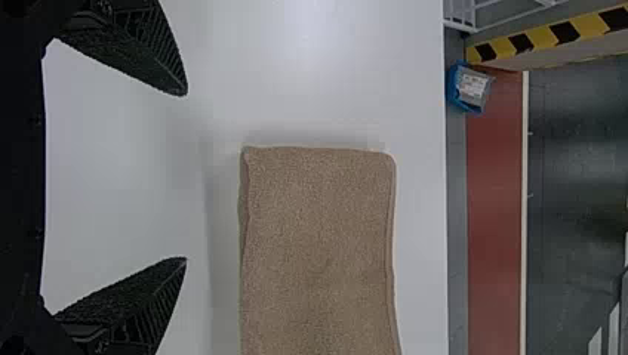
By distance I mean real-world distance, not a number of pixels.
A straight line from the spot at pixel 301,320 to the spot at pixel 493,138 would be 2.39 m long.
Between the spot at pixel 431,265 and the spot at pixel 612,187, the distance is 5.49 m.
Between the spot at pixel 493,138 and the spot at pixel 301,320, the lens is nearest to the spot at pixel 301,320.
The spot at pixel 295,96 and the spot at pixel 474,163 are 2.11 m apart.
